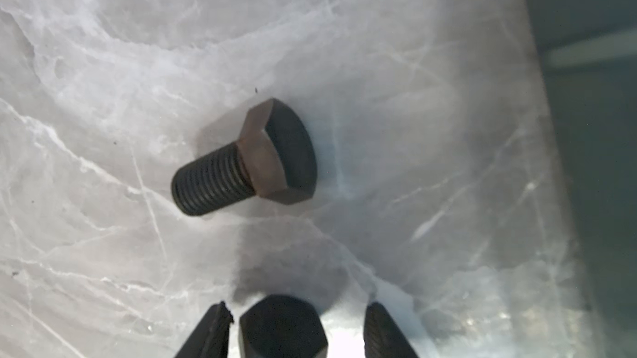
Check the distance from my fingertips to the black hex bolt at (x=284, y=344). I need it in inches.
0.4in
